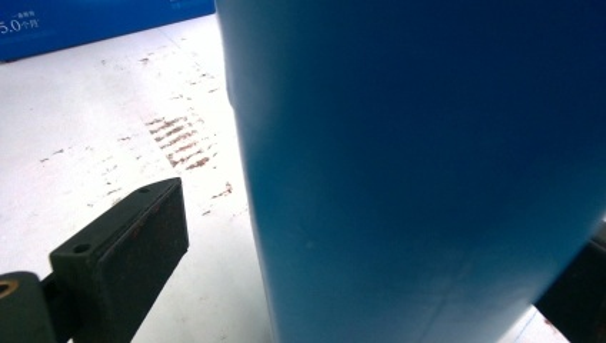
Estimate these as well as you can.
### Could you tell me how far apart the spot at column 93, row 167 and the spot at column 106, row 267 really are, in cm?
Around 18.6 centimetres

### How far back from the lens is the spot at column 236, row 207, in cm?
Around 19.0 centimetres

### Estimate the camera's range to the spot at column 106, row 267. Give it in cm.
Around 6.1 centimetres

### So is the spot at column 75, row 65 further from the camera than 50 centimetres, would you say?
No

